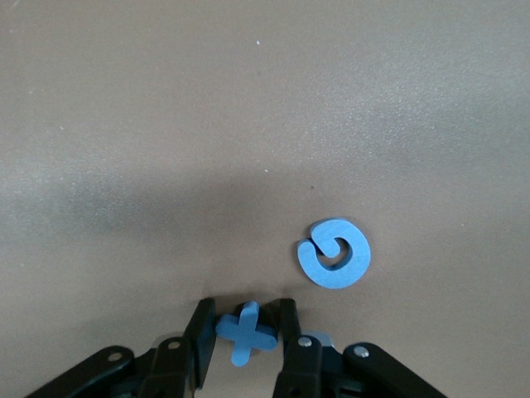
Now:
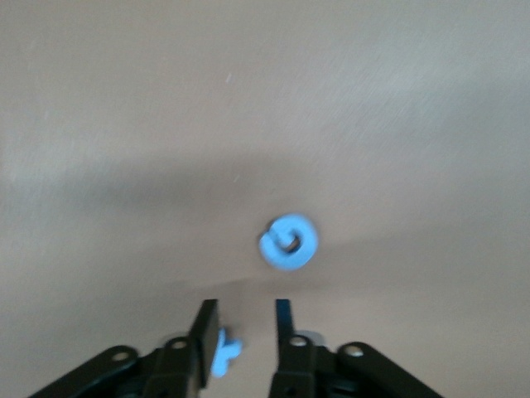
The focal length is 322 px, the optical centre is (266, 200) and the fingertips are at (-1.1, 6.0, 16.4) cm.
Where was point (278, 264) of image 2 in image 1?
[323, 280]
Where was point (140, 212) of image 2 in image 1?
[148, 218]
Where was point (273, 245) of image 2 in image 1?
[315, 256]
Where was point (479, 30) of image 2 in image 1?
out of view
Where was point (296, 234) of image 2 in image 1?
[343, 243]
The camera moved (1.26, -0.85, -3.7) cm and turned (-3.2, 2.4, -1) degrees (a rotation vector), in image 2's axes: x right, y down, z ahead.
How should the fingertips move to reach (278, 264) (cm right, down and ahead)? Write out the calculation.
Match in image 1: (323, 280)
Lens distortion: small
With the camera's turn undone = (323, 280) rotated by (3.2, -2.4, 1) degrees = (307, 262)
Shift in x = 307 - 278 = 29 px
Pixels from centre = 307 - 266 = 41 px
Depth = (focal length * move right - pixels from centre * move ahead) / shift = (322 * 1.26 - 41 * (-3.7)) / 29 = (405.72 - (-151.7)) / 29 = 557.42 / 29 = 19.2 cm
Right of the camera = (x - centre x) * depth / focal length = (278 - 266) * 19.2 / 322 = 0.7 cm
Down from the camera = (y - centre y) * depth / focal length = (264 - 200) * 19.2 / 322 = 3.8 cm
Offset = (right, down, depth) - fingertips = (0.7, 3.8, 19.2) - (-1.1, 6.0, 16.4) = (1.8, -2.2, 2.8) cm
Between the fingers? no
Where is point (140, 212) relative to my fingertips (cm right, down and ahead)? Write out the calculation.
Match in image 1: (148, 218)
Lens distortion: small
With the camera's turn undone = (148, 218) rotated by (3.2, -2.4, 1) degrees = (132, 198)
Shift in y = 198 - 212 = -14 px
Pixels from centre = 198 - 200 = -2 px
Depth = (focal length * move down - pixels from centre * move ahead) / shift = (322 * (-0.85) - (-2) * (-3.7)) / (-14) = (-273.7 - 7.4) / (-14) = -281.1 / (-14) = 20.1 cm
Right of the camera = (x - centre x) * depth / focal length = (140 - 266) * 20.1 / 322 = -7.9 cm
Down from the camera = (y - centre y) * depth / focal length = (212 - 200) * 20.1 / 322 = 0.7 cm
Offset = (right, down, depth) - fingertips = (-7.9, 0.7, 20.1) - (-1.1, 6.0, 16.4) = (-6.8, -5.3, 3.7) cm
Between the fingers? no
